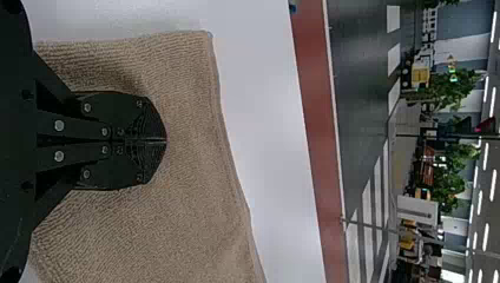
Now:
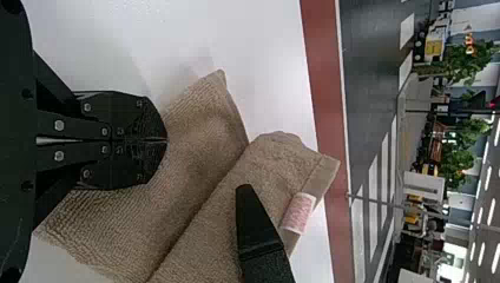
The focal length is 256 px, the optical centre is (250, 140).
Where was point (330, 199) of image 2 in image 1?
[325, 223]
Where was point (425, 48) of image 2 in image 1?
[411, 76]
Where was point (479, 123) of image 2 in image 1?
[467, 147]
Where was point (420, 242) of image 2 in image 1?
[417, 269]
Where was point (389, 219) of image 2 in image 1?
[385, 245]
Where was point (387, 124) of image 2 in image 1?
[378, 148]
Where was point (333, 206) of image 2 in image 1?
[327, 230]
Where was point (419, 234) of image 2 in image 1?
[415, 260]
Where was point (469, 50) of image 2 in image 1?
[453, 78]
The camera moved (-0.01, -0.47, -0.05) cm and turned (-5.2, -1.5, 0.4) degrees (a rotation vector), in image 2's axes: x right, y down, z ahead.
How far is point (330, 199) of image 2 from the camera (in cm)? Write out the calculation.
Same point in image 1: (325, 223)
Lens distortion: small
Without the rotation = (325, 223) rotated by (5.2, 1.5, -0.4) degrees = (331, 198)
Shift in x = 331 - 330 = 1 px, too small to triangulate
Depth by eye ~ 301.9 cm
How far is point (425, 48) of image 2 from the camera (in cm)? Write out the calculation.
Same point in image 1: (411, 76)
Lens distortion: small
Without the rotation = (411, 76) rotated by (5.2, 1.5, -0.4) degrees = (425, 48)
Shift in x = 425 - 425 = 0 px, too small to triangulate
Depth by eye ~ 714.8 cm
